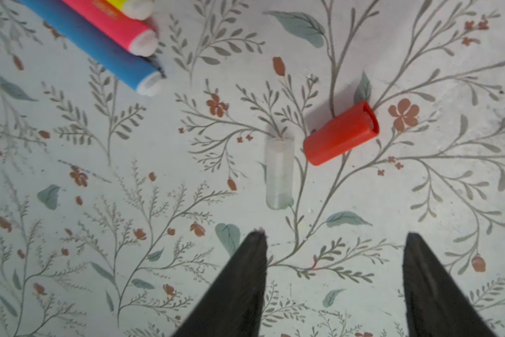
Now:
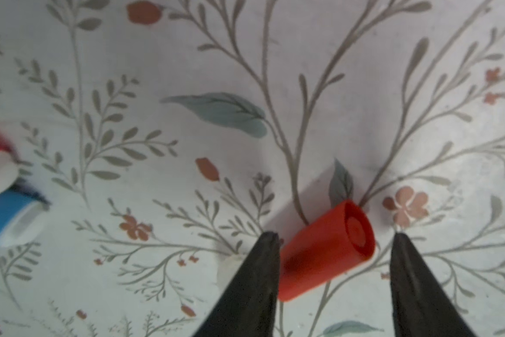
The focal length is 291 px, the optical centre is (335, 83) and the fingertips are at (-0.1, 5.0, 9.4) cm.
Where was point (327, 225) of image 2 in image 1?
[348, 118]
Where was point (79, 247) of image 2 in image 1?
[172, 116]
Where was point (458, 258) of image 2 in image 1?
[433, 164]
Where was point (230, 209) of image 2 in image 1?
[286, 99]
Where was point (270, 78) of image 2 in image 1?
[334, 7]
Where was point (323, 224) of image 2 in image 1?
[346, 117]
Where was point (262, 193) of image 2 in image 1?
[310, 90]
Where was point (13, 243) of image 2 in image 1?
[133, 101]
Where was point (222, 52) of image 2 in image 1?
out of view
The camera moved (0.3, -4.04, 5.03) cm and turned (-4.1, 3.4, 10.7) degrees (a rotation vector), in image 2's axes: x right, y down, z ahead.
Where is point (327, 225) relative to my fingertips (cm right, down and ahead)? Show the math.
Match in image 1: (348, 118)
Lens distortion: small
With the camera's turn undone = (348, 118) rotated by (4.1, -3.4, -10.7) degrees = (335, 96)
Shift in y = 96 - 225 = -129 px
Pixels from centre = 96 - 83 = 13 px
Depth = (focal length × move down - pixels from centre × move ahead) / shift = (291 × (-4.04) - 13 × 5.03) / (-129) = (-1175.64 - 65.39) / (-129) = -1241.03 / (-129) = 9.6 cm
Right of the camera ≈ -0.3 cm
Down from the camera ≈ 4.4 cm
Offset = (right, down, depth) - fingertips = (-0.3, 4.4, 9.6) - (-0.1, 5.0, 9.4) = (-0.2, -0.6, 0.2) cm
Between the fingers? maybe
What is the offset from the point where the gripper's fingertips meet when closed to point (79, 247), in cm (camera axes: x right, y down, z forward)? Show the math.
Match in image 1: (172, 116)
Lens distortion: small
With the camera's turn undone = (172, 116) rotated by (4.1, -3.4, -10.7) degrees = (158, 128)
Shift in y = 128 - 247 = -119 px
Pixels from centre = 128 - 83 = 45 px
Depth = (focal length × move down - pixels from centre × move ahead) / shift = (291 × (-4.04) - 45 × 5.03) / (-119) = (-1175.64 - 226.35) / (-119) = -1401.99 / (-119) = 11.8 cm
Right of the camera ≈ -10.4 cm
Down from the camera ≈ 6.3 cm
Offset = (right, down, depth) - fingertips = (-10.4, 6.3, 11.8) - (-0.1, 5.0, 9.4) = (-10.3, 1.3, 2.4) cm
Between the fingers? no
